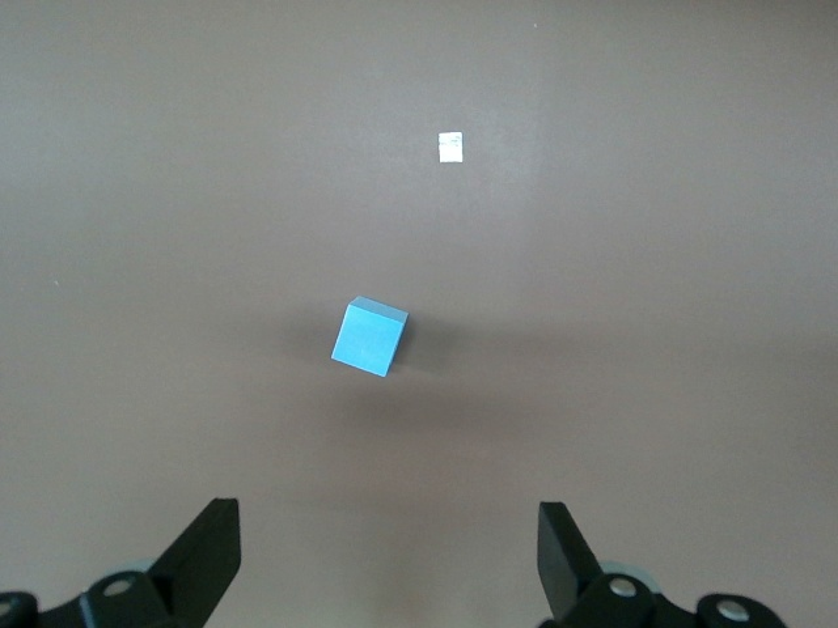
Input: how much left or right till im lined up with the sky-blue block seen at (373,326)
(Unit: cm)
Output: left: 4.0 cm
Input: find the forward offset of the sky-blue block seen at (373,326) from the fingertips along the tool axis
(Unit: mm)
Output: 352 mm
